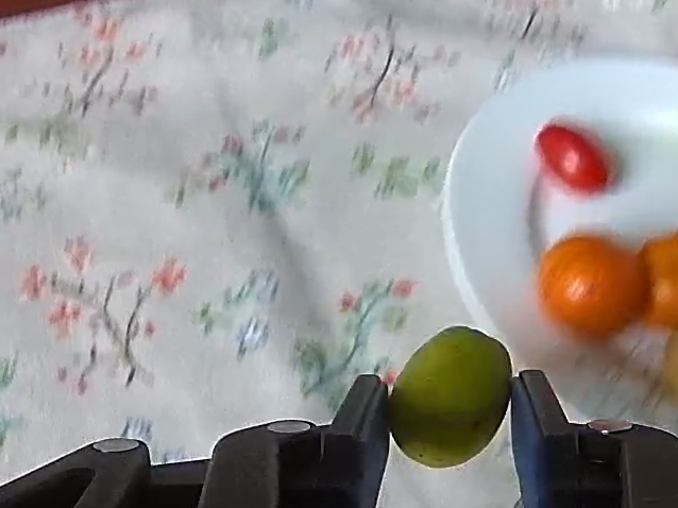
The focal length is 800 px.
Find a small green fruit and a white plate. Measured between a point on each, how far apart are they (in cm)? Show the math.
Small green fruit: pixel (452, 386), depth ≈ 14.1 cm
White plate: pixel (505, 213), depth ≈ 27.0 cm
Difference across the image ≈ 3.4 cm
Depth difference = 27.0 − 14.1 = 12.9 cm
Total distance = √(difference across the image² + depth difference²) = √(3.4² + 12.9²) = 13.3 cm
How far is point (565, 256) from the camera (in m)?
0.23
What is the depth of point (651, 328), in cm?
24.8
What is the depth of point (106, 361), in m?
0.21
